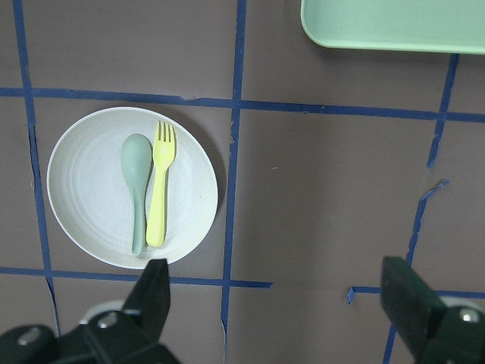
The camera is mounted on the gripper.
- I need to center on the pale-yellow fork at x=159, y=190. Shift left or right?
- Easy: left.
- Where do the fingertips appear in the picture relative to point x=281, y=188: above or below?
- The fingertips appear below point x=281, y=188 in the picture.
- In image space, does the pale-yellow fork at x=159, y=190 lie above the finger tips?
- Yes.
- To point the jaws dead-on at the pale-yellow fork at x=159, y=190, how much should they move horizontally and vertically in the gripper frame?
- It's 126 mm to the left and 29 mm down.
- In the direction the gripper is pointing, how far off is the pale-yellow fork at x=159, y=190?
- 267 mm or so.
